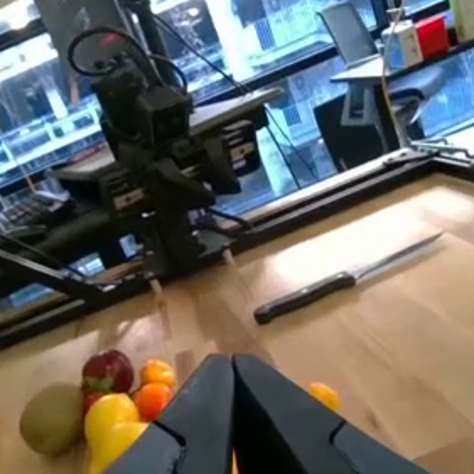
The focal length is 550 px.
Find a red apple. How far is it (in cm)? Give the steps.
Position in the image: (105, 370)
Opposite edges: (83, 371), (134, 371)
Span in pixels = 134 - 83 = 51 px
Real span ≈ 4.6 cm
Depth = focal length · real span / span in pixels = 550 · 4.6 / 51 = 49.6 cm
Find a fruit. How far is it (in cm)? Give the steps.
Position in the image: (49, 424)
Opposite edges: (48, 454), (55, 385)
Span in pixels = √((55 - 48)² + (454 - 385)²) = 69 px
Real span ≈ 5.9 cm
Depth = focal length · real span / span in pixels = 550 · 5.9 / 69 = 47.0 cm
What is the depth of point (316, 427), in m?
0.072
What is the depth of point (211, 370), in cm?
9.5
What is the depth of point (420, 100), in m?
3.270
